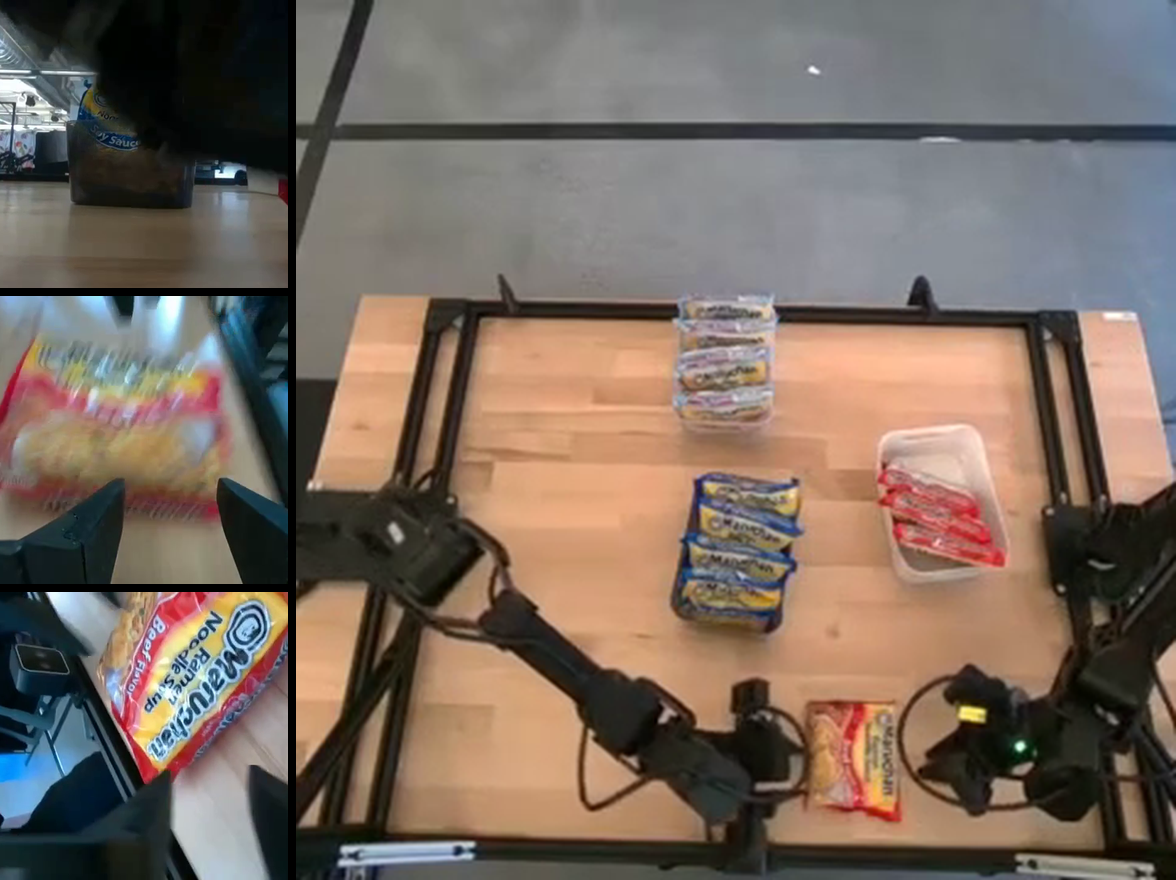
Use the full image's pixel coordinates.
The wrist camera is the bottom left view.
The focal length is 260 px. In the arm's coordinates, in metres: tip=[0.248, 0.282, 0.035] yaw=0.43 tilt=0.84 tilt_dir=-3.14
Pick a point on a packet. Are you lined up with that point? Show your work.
Packet: pixel (203, 680)
Spot straight below the gripper: (259, 768)
Error right in the image ≈ -0.014 m
Error up in the image ≈ 0.045 m
Image right, in the arm's axes = (cos(yaw), sin(yaw)) = (cos(0.43), sin(0.43)) = (0.909, 0.417)
Image up, in the arm's axes = (-sin(yaw), cos(yaw)) = (-0.417, 0.909)
Move = error right × image right + error up × image up = -0.014 × (0.909, 0.417) + 0.045 × (-0.417, 0.909) = (-0.031, 0.035) m
New position = tip + move = (0.248, 0.282) + (-0.031, 0.035) = (0.217, 0.317) m
Length of the move = √((-0.031)² + 0.035²) = 0.047 m
Lined up (within 0.02 m)? 0.047 ≥ 0.02, so no
